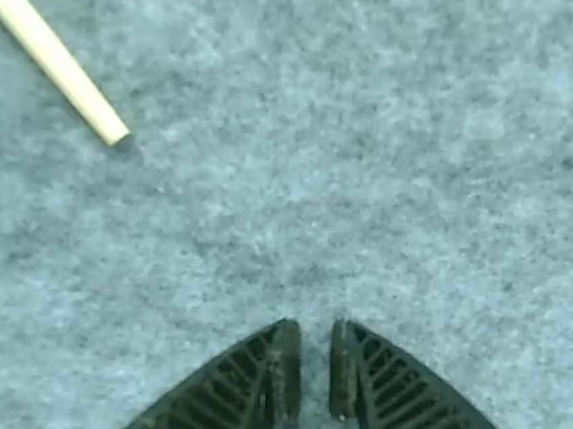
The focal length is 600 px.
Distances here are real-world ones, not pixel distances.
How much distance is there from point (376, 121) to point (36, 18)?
62 mm

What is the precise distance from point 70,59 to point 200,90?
0.074 feet

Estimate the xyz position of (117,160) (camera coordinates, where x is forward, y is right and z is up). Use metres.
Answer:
(0.115, -0.031, 0.010)

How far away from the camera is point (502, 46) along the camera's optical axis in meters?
0.12

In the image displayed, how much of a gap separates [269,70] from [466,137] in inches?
1.59

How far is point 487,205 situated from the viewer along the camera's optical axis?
0.12 m

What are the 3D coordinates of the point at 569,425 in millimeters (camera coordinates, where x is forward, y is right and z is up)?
(124, 60, -45)

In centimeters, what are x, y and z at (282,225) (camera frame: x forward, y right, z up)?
(11.7, -0.1, -0.2)

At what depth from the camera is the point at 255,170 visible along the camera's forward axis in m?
0.12

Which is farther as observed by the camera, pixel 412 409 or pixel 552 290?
pixel 552 290

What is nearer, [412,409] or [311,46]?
[412,409]

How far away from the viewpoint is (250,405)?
9.4cm

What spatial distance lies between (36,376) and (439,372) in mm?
78

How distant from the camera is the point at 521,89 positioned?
0.380ft

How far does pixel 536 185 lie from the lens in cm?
11.8

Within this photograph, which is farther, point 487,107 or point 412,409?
point 487,107

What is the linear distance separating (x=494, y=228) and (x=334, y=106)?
40mm

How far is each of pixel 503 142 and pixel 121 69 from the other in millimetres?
74

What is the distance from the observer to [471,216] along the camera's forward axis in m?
0.12

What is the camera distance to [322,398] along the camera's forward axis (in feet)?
0.40

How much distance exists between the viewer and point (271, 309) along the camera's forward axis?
11.9cm
